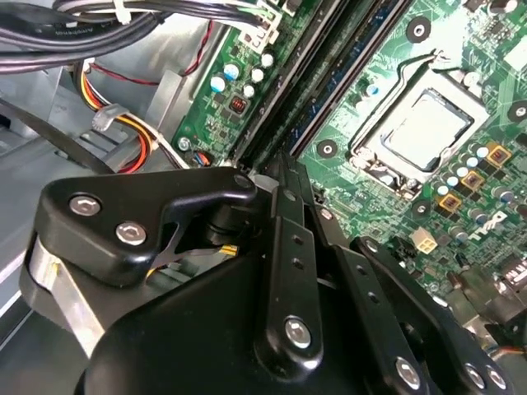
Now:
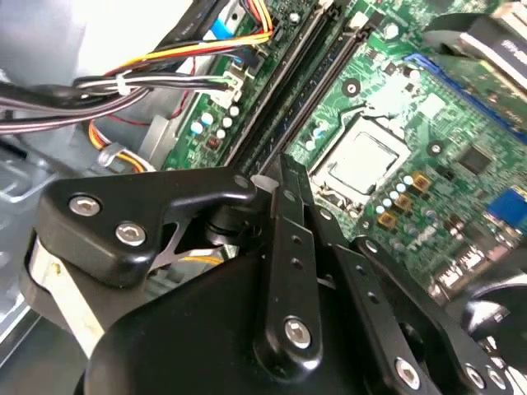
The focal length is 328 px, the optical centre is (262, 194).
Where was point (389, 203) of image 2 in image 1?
[454, 182]
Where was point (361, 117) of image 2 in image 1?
[428, 69]
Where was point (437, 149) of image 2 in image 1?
[523, 112]
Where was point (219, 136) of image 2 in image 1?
[247, 94]
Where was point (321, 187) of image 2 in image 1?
[370, 161]
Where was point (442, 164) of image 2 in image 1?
[525, 132]
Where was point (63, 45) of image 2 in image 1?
out of view
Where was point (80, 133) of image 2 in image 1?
[69, 90]
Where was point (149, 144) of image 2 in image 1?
[158, 108]
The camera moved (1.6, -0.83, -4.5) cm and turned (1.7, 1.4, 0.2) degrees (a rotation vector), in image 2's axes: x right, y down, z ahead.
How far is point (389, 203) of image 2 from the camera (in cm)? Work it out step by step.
In image 1: (454, 182)
Lens distortion: small
With the camera's turn undone = (454, 182) rotated by (-1.7, -1.4, -0.2) degrees = (443, 191)
Parallax in x = 443 - 389 = 54 px
Pixels from centre = 443 - 262 = 181 px
Depth = (focal length * move right - pixels from centre * move ahead) / parallax = (328 * 1.6 - 181 * (-4.5)) / 54 = (524.8 - (-814.5)) / 54 = 1339.3 / 54 = 24.8 cm
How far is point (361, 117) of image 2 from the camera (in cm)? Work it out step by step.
In image 1: (428, 69)
Lens distortion: small
With the camera's turn undone = (428, 69) rotated by (-1.7, -1.4, -0.2) degrees = (416, 81)
Parallax in x = 416 - 361 = 55 px
Pixels from centre = 416 - 262 = 154 px
Depth = (focal length * move right - pixels from centre * move ahead) / parallax = (328 * 1.6 - 154 * (-4.5)) / 55 = (524.8 - (-693)) / 55 = 1217.8 / 55 = 22.1 cm
